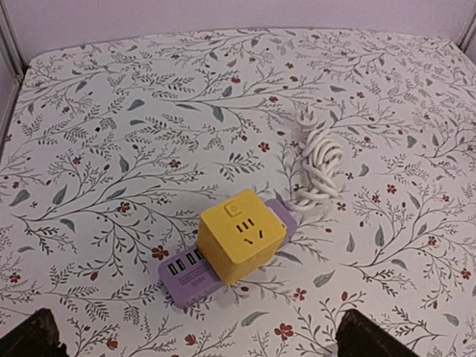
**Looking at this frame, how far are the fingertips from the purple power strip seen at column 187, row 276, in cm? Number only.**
23

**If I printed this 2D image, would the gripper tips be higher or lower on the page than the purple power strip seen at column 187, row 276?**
lower

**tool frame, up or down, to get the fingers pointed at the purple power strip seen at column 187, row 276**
down

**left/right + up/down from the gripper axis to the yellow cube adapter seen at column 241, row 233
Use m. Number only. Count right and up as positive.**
(+0.04, -0.08)

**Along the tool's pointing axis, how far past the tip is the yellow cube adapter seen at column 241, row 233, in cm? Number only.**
17

